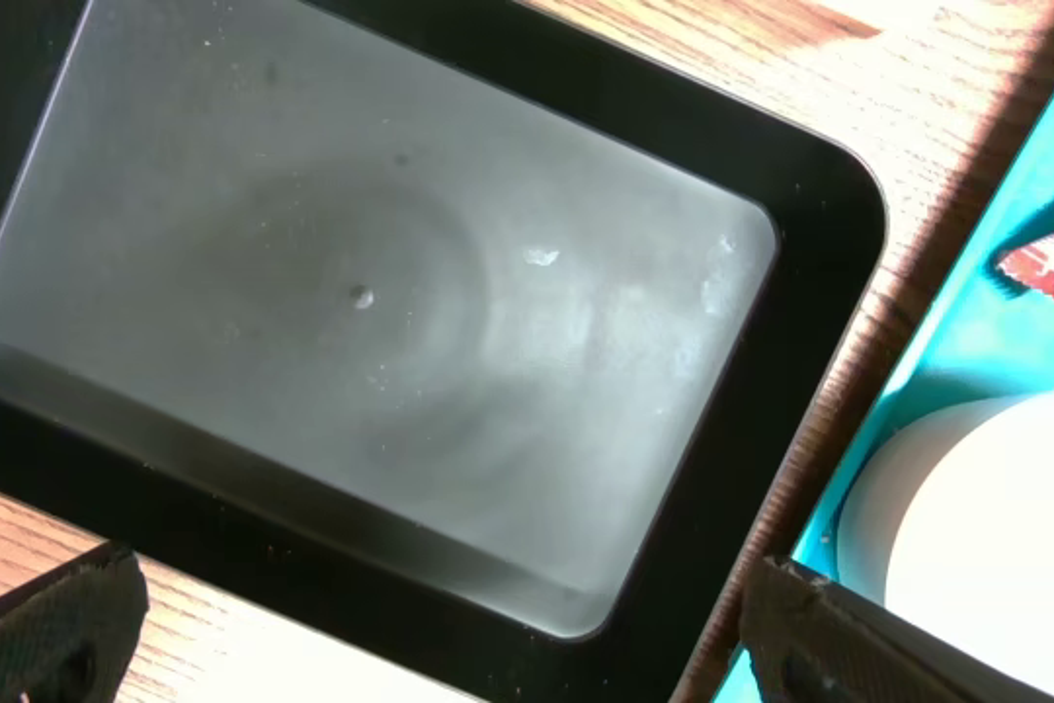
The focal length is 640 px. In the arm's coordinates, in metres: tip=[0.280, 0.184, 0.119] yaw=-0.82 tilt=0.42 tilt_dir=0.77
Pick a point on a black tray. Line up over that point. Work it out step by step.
Black tray: at (834, 215)
Going straight down, the gripper lands at: (446, 436)
Offset right in the image ≈ 0.117 m
Offset up in the image ≈ 0.073 m
Image right, in the arm's axes = (cos(yaw), sin(yaw)) = (cos(-0.82), sin(-0.82)) = (0.682, -0.731)
Image up, in the arm's axes = (-sin(yaw), cos(yaw)) = (0.731, 0.682)
Move = offset right × image right + offset up × image up = 0.117 × (0.682, -0.731) + 0.073 × (0.731, 0.682) = (0.133, -0.036) m
Goal = tip + move = (0.280, 0.184) + (0.133, -0.036) = (0.413, 0.148) m
Length of the move = √(0.133² + (-0.036)²) = 0.138 m
Already lined up (within 0.02 m)? 0.138 ≥ 0.02, so no
